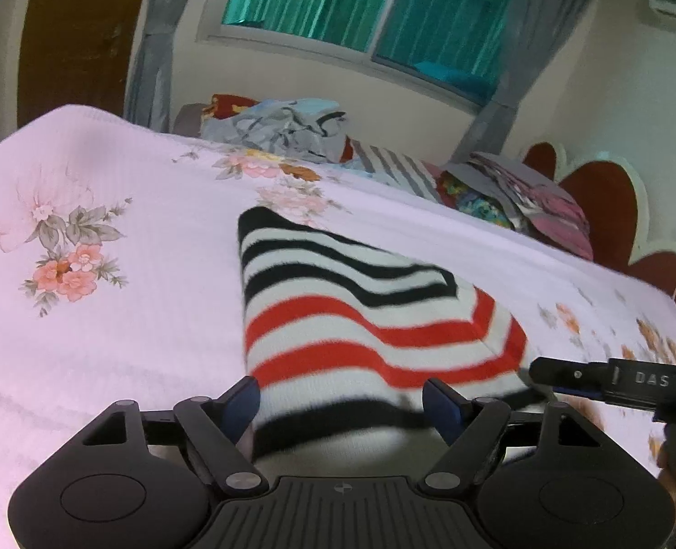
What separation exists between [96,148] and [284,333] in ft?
1.07

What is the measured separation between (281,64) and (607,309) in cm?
163.5

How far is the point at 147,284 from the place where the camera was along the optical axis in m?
0.21

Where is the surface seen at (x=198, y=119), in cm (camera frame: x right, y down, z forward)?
(-57.9, -65.5, 122.7)

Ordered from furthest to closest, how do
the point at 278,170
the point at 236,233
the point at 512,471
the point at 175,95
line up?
1. the point at 175,95
2. the point at 278,170
3. the point at 236,233
4. the point at 512,471

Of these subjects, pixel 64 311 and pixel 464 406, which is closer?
pixel 464 406

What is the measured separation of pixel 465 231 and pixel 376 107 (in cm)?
141.5

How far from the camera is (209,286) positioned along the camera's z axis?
0.746 ft

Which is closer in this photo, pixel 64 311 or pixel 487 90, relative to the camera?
pixel 64 311

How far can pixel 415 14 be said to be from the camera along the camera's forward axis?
1.38 meters

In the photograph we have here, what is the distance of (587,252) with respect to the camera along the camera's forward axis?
1.09m

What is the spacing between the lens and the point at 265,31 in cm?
132.0

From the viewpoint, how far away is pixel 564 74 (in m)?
1.51

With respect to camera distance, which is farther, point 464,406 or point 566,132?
point 566,132

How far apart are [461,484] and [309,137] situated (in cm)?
127.8

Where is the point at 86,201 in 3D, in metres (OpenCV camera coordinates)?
(-0.225, -0.071, 0.238)

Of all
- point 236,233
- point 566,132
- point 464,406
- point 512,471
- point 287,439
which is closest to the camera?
point 512,471

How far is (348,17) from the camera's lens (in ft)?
4.52

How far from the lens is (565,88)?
156.1 centimetres

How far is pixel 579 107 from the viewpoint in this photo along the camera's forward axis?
1.47 metres

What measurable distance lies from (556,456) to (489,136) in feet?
6.74

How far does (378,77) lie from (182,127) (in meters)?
0.99

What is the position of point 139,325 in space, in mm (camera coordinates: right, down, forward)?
(-122, 29, 182)
